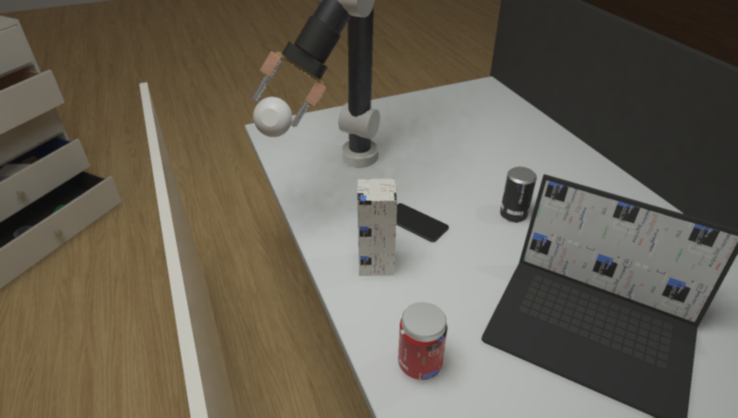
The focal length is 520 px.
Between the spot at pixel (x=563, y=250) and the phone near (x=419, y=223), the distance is 327 mm.
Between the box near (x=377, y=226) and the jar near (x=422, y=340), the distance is 260 mm.
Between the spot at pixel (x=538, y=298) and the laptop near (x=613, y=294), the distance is 150 mm.
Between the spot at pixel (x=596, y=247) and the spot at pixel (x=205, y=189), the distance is 1842 mm.
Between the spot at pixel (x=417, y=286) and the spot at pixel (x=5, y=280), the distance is 1673 mm.
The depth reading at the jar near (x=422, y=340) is 837 mm.
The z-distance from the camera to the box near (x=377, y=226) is 1014 mm.
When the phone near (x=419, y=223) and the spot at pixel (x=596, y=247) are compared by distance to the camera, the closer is the spot at pixel (x=596, y=247).
